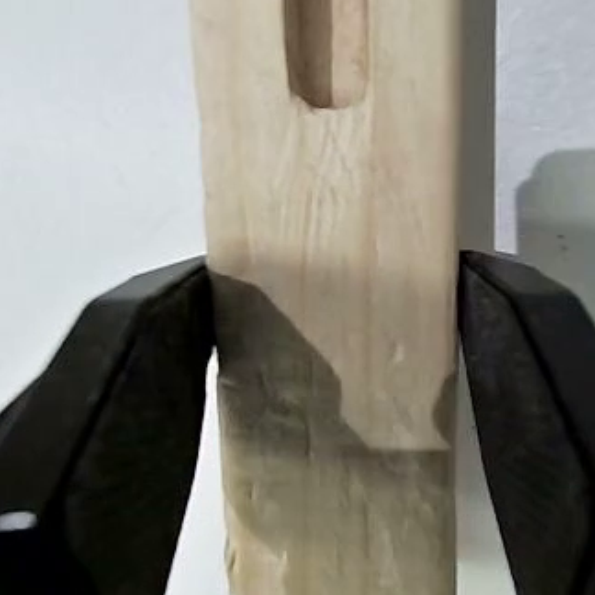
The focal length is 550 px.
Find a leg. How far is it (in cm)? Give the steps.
Position in the image: (331, 144)
Edges: (206, 235), (456, 235)
Size in pixels = 456 - 206 = 250 px
Real size ≈ 3.9 cm
Depth = focal length · real size / size in pixels = 550 · 3.9 / 250 = 8.6 cm
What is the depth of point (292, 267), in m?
0.09
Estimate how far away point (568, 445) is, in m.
0.06
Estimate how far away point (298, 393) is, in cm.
9.0
